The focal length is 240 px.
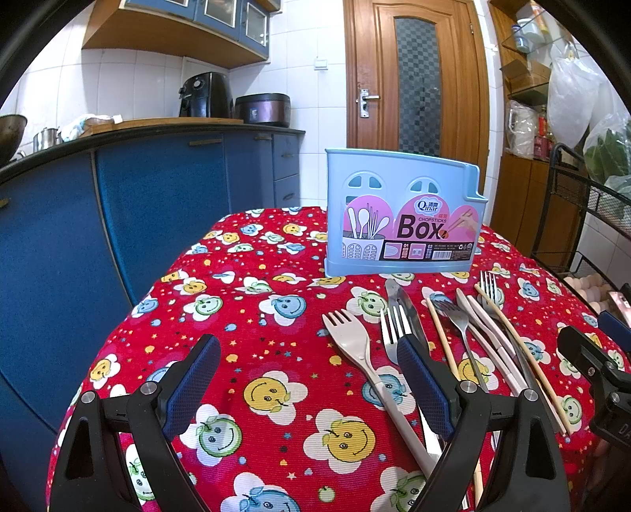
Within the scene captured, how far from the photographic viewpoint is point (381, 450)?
0.102m

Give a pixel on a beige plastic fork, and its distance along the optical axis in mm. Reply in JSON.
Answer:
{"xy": [355, 347], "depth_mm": 164}

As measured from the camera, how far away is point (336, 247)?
0.839ft

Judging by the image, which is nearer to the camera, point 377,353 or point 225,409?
point 225,409

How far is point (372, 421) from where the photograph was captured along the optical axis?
119mm

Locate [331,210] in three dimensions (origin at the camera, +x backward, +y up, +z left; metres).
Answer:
(-0.240, 0.060, -0.020)

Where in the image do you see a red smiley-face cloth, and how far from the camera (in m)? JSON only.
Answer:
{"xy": [268, 307], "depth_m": 0.204}

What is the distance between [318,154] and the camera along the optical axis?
1369 millimetres

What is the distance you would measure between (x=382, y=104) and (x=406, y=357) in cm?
144.2

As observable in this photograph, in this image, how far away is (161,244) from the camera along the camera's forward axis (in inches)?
21.03

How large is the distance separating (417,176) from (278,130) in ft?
3.350

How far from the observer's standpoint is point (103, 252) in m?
0.371

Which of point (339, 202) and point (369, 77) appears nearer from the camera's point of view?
point (339, 202)

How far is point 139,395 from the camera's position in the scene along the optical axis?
59 millimetres

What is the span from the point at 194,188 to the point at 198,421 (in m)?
0.652

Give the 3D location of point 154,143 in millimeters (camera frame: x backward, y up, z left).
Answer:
(-428, 296, 366)

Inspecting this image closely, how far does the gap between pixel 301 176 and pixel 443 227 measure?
4.489ft

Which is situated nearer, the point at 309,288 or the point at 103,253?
the point at 309,288

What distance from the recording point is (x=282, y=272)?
0.288 m
